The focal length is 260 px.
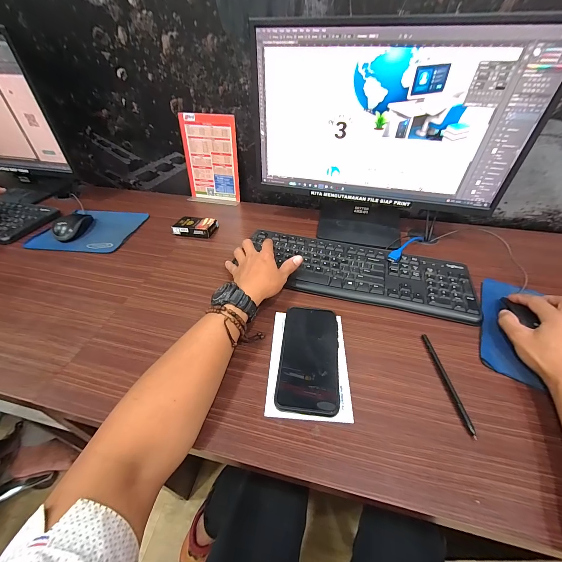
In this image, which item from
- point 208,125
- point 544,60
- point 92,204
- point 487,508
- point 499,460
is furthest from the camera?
point 92,204

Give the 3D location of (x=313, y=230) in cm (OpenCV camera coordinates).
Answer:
(8.0, -12.1, 61.9)

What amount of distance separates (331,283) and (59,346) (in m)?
0.440

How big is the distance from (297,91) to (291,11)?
0.512 feet

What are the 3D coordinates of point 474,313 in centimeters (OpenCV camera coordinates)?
(30.9, 5.1, 41.0)

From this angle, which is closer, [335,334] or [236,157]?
[335,334]

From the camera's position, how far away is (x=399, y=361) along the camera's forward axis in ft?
1.202

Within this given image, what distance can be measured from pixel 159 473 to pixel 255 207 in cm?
62.0

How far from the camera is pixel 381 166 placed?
0.523 m

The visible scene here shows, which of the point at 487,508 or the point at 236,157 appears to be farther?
the point at 236,157

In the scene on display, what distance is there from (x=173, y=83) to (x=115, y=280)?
0.492m

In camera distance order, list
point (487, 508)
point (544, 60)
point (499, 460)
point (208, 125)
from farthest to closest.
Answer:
1. point (208, 125)
2. point (544, 60)
3. point (499, 460)
4. point (487, 508)

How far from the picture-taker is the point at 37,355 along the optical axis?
0.374m

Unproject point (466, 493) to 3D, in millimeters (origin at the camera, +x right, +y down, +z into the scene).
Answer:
(187, 215, 259)

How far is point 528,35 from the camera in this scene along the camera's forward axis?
0.366 m

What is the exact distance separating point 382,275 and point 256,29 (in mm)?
481

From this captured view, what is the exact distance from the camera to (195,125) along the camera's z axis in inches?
25.92

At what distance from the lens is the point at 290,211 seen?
70.0 centimetres

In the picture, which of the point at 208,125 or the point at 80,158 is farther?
the point at 80,158

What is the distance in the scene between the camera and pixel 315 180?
0.574 m

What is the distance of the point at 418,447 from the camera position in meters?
0.288

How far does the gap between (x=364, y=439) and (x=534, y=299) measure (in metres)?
0.321

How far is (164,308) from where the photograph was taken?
44.5 centimetres
